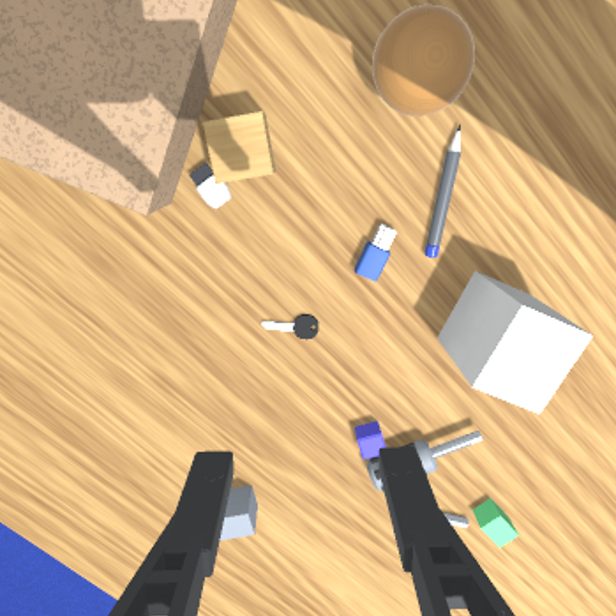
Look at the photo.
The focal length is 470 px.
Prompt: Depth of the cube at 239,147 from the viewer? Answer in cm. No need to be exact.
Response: 27 cm

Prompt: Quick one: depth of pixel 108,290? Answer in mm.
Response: 338 mm

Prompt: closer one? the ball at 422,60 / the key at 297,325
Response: the ball

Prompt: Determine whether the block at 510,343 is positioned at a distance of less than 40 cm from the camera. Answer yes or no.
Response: yes

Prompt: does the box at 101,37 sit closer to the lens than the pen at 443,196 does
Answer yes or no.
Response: yes

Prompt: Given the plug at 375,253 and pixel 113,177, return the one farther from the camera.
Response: the plug at 375,253

